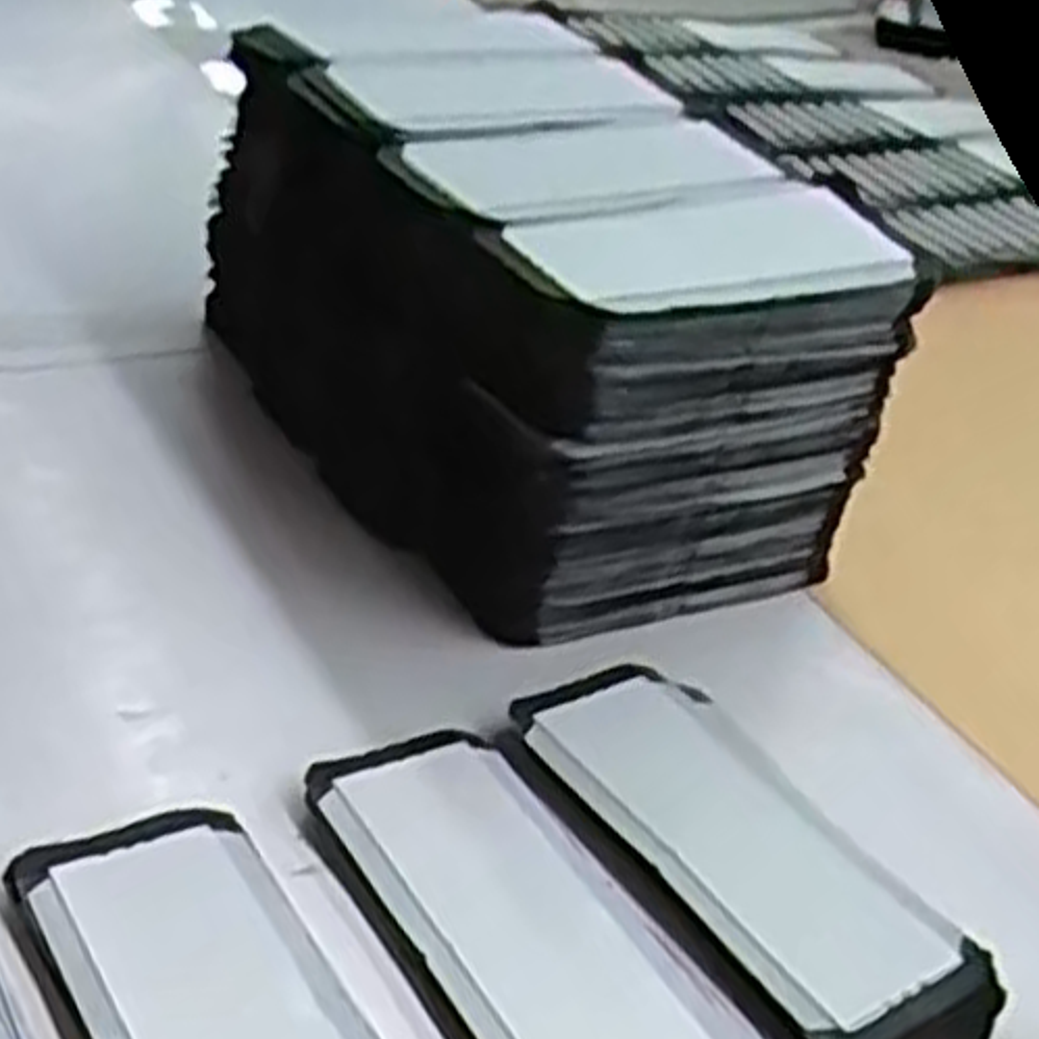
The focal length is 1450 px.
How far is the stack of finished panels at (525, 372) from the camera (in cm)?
63.1
